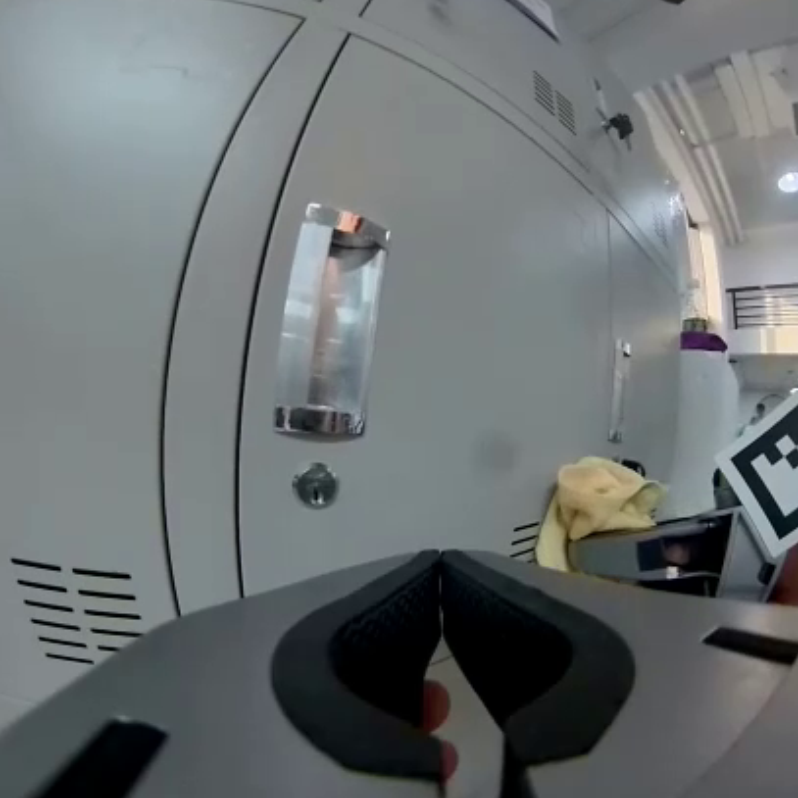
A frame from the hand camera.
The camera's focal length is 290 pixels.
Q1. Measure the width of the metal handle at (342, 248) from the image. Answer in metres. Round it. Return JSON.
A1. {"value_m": 0.04}

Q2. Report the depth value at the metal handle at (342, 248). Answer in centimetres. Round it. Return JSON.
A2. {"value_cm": 13}

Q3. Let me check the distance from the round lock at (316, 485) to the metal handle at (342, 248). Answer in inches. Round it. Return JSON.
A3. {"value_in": 4}

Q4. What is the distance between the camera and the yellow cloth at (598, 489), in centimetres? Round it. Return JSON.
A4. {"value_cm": 19}

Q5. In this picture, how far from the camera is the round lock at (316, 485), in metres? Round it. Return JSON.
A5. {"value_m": 0.13}

